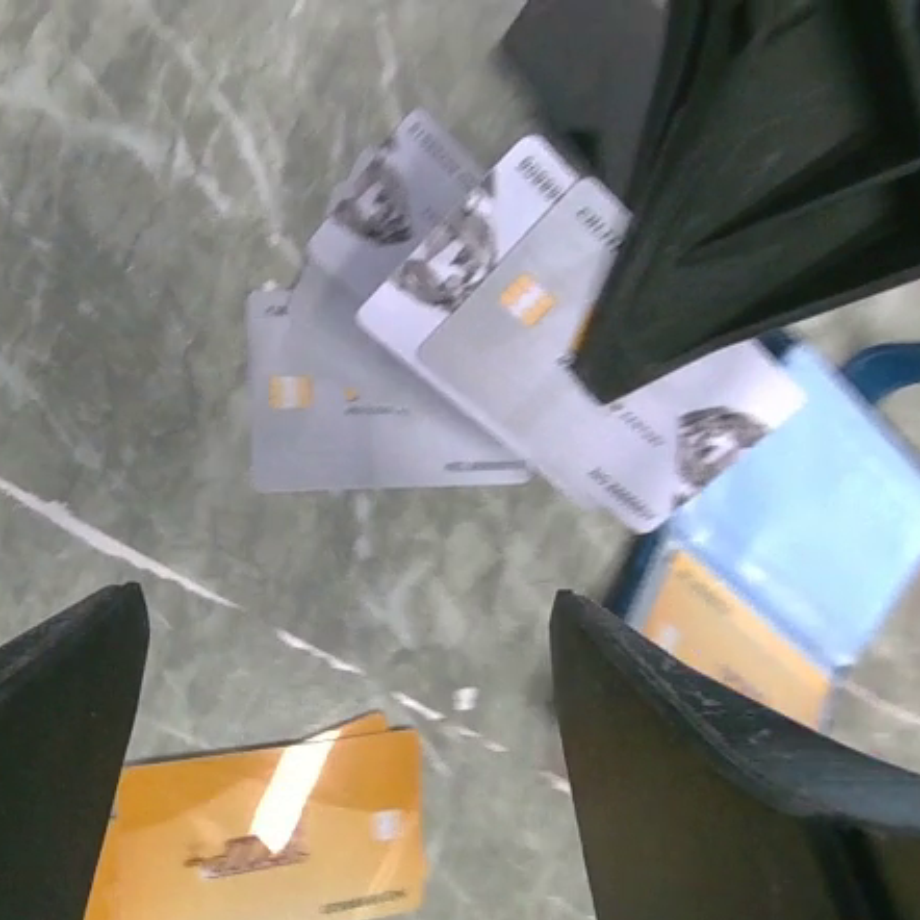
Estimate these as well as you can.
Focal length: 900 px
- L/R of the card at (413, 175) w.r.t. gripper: right
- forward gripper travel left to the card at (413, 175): 0.152 metres
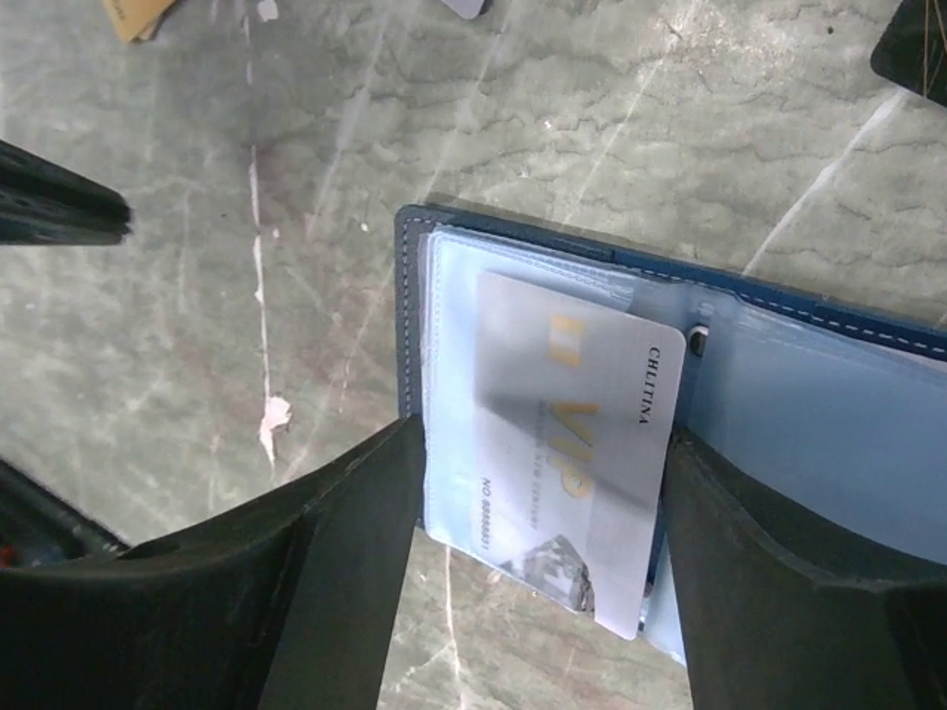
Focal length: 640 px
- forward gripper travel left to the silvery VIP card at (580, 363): 0.010 metres
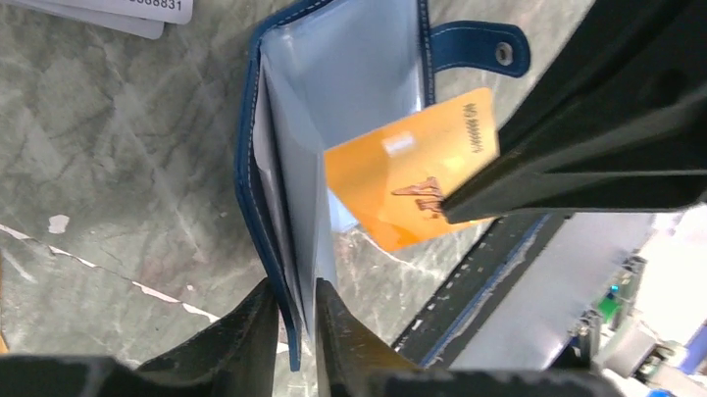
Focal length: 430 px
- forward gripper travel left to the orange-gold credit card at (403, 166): 0.024 metres
